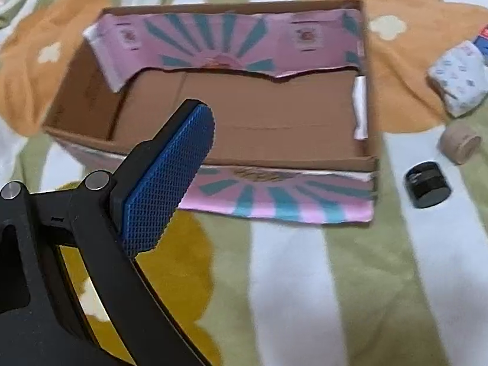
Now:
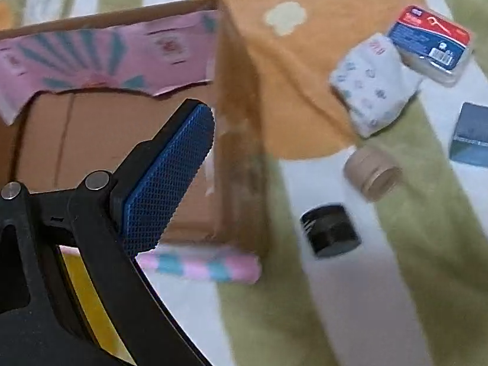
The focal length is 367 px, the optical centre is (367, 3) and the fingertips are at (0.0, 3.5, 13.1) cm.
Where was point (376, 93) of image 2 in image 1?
[467, 83]
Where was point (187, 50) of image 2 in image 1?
[319, 40]
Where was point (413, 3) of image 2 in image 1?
out of view
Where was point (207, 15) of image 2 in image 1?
[347, 13]
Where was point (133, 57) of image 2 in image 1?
[269, 42]
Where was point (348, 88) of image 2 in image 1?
[445, 79]
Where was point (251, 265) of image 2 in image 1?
[366, 208]
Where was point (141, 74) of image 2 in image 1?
[270, 58]
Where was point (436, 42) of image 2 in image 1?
out of view
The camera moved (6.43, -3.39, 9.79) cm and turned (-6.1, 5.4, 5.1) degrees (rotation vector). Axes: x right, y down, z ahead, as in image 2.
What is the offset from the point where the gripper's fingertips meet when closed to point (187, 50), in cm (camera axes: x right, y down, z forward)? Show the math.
Same point in image 1: (319, 40)
Lens distortion: too large to triangulate
Estimated depth: about 28.4 cm
Right of the camera: about -15.4 cm
Down from the camera: about 4.0 cm
From the fingertips = (right, down, depth) - fingertips = (-15.4, 4.0, 28.4) - (0.0, 3.5, 13.1) = (-15.4, 0.5, 15.3) cm
Is that point where the fingertips would close? no
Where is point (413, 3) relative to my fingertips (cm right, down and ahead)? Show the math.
Same point in image 1: out of view, so can't triangulate
Estimated depth: about 35.8 cm
Right of the camera = (x - centre x) * depth / focal length = (413 - 367) * 35.8 / 367 = 4.5 cm
Down from the camera = (y - centre y) * depth / focal length = (3 - 3) * 35.8 / 367 = 0.0 cm
From the fingertips = (right, down, depth) - fingertips = (4.5, 0.0, 35.8) - (0.0, 3.5, 13.1) = (4.5, -3.5, 22.7) cm
Is that point where the fingertips would close? no
